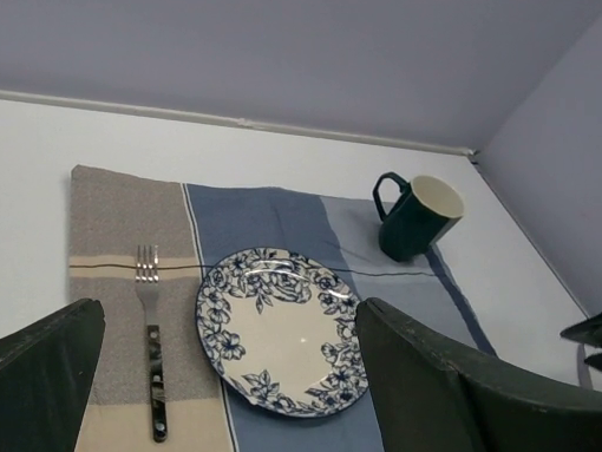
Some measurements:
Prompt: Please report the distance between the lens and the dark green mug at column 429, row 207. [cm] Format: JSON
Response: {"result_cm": 59.2}

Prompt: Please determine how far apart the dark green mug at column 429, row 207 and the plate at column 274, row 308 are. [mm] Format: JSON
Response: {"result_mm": 243}

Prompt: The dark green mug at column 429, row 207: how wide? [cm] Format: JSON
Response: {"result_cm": 11.4}

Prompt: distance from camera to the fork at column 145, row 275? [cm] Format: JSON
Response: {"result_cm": 51.6}

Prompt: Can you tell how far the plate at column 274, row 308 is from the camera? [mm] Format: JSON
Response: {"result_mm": 541}

